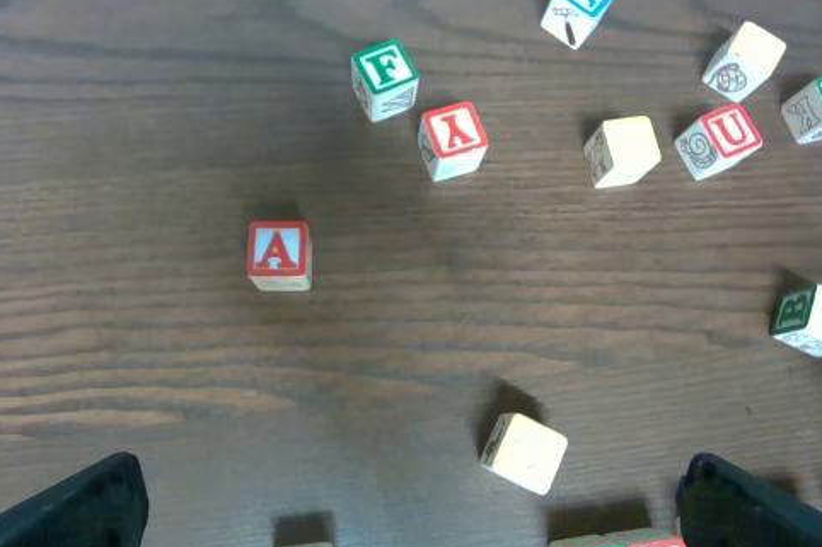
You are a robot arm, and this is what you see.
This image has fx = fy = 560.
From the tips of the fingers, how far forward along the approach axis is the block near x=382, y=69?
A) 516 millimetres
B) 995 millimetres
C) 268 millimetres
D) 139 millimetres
C) 268 millimetres
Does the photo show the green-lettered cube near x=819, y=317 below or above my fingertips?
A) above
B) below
A) above
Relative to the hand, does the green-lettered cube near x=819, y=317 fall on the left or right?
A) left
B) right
B) right
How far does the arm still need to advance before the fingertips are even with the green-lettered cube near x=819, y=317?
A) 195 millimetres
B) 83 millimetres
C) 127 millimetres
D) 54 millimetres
A) 195 millimetres
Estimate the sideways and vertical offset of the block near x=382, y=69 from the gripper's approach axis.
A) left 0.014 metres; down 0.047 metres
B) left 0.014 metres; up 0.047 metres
B) left 0.014 metres; up 0.047 metres
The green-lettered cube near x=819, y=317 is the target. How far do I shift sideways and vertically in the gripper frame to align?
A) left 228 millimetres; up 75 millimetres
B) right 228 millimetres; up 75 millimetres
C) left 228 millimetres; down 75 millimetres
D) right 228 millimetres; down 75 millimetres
D) right 228 millimetres; down 75 millimetres
